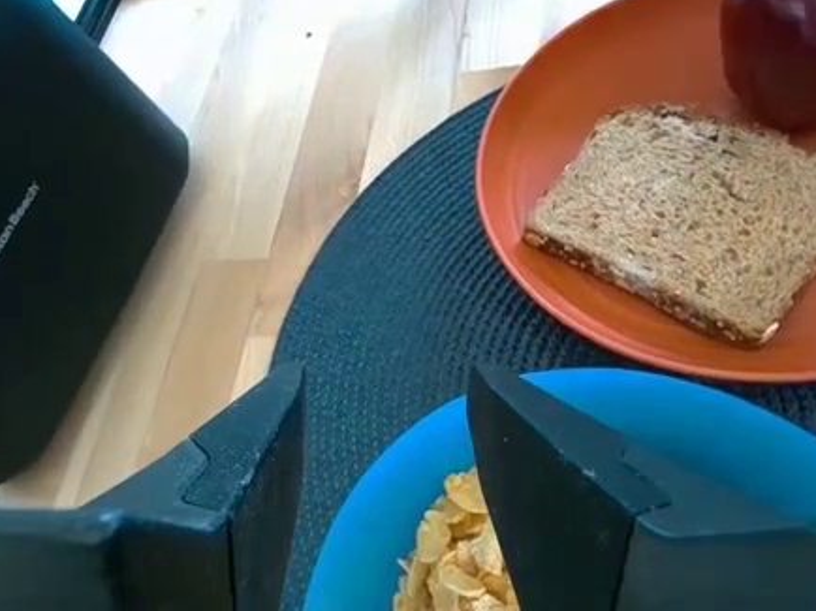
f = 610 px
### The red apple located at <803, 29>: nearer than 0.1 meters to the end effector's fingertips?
no

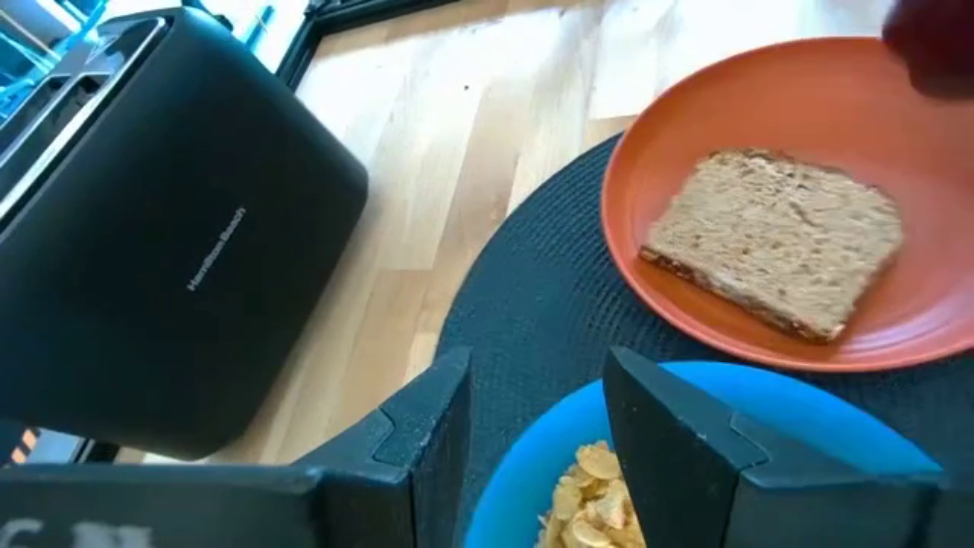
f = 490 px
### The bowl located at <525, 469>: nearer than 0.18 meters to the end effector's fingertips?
yes

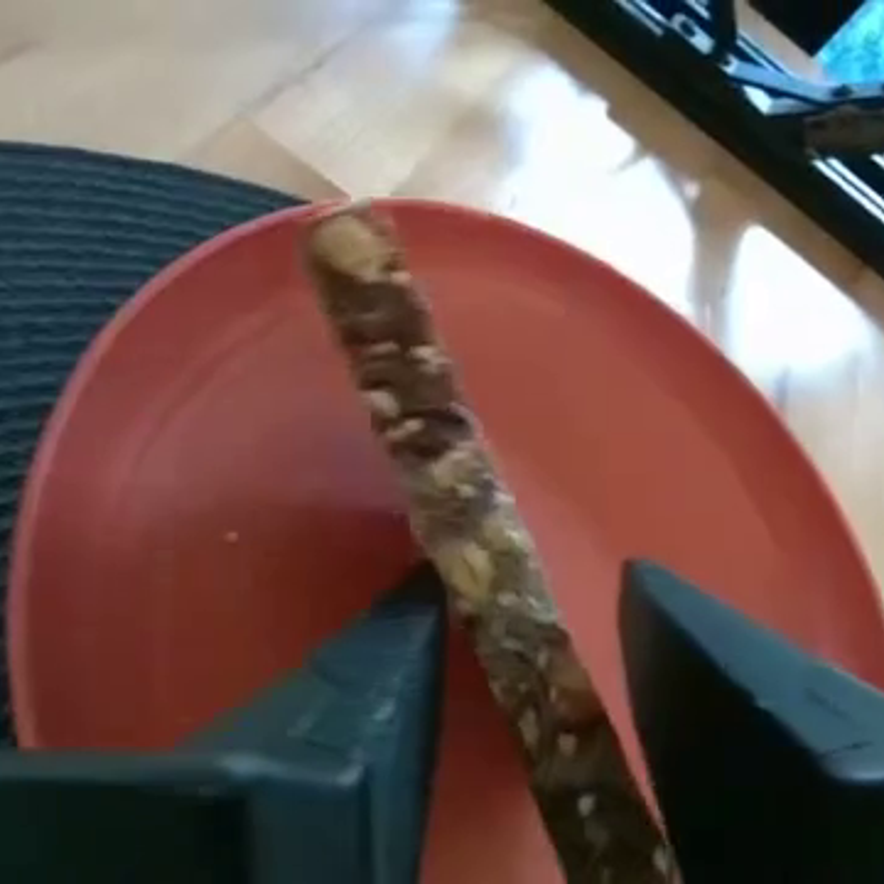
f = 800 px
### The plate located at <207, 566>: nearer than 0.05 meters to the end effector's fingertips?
no

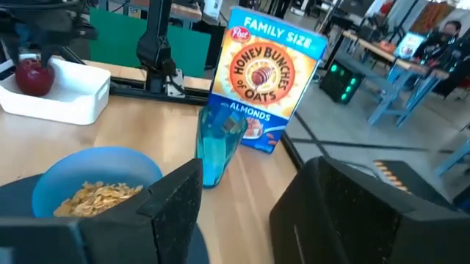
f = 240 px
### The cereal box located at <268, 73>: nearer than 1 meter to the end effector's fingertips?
yes

